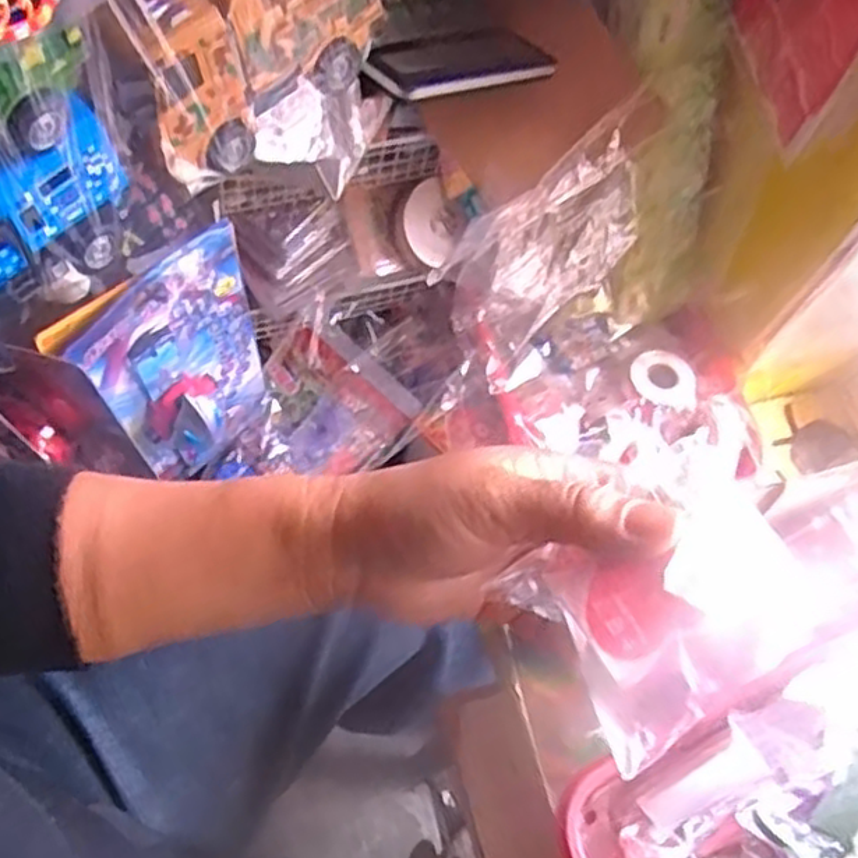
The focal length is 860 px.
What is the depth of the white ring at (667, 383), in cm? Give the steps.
Opposite edges: (629, 379), (696, 379)
Real span ≈ 5.7 cm
Span in the image = 696 - 629 = 67 px
Depth = focal length × real span / span in the image = 860 × 5.7 / 67 = 73.2 cm
